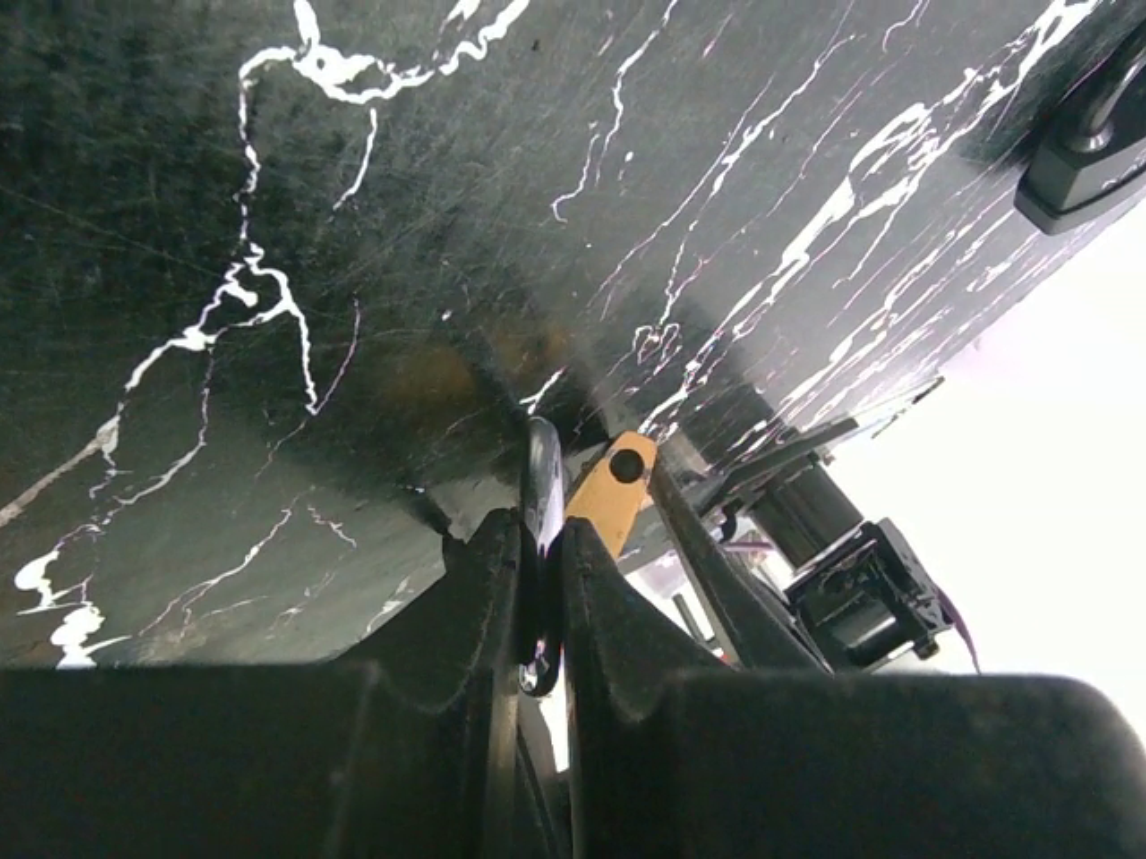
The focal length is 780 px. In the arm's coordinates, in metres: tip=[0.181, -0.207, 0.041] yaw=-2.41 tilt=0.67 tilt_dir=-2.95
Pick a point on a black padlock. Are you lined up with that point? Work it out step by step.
Black padlock: pixel (1127, 117)
Going straight down, the gripper lands at: (459, 411)
Offset right in the image ≈ 0.212 m
Offset up in the image ≈ -0.027 m (measured in the arm's xy plane; from this camera angle, the point appears above the landing spot)
Image right, in the arm's axes = (cos(yaw), sin(yaw)) = (cos(-2.41), sin(-2.41)) = (-0.744, -0.668)
Image up, in the arm's axes = (-sin(yaw), cos(yaw)) = (0.668, -0.744)
Move = offset right · image right + offset up · image up = 0.212 · (-0.744, -0.668) + (-0.027) · (0.668, -0.744) = (-0.176, -0.122) m
New position = tip + move = (0.181, -0.207) + (-0.176, -0.122) = (0.005, -0.329) m
Distance to move = √((-0.176)² + (-0.122)²) = 0.214 m
Lined up (within 0.02 m)? 0.214 ≥ 0.02, so no
